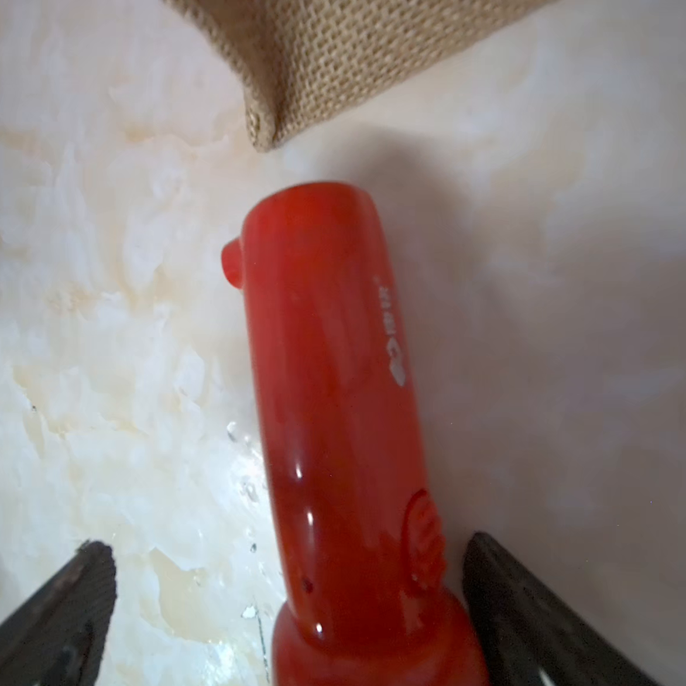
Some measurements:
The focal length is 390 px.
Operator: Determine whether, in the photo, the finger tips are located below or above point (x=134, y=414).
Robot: In the photo, the finger tips are below point (x=134, y=414).
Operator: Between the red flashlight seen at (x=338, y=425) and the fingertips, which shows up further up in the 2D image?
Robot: In the 2D image, the red flashlight seen at (x=338, y=425) appears further up.
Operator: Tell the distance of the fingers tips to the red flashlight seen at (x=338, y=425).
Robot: That's about 4 centimeters.
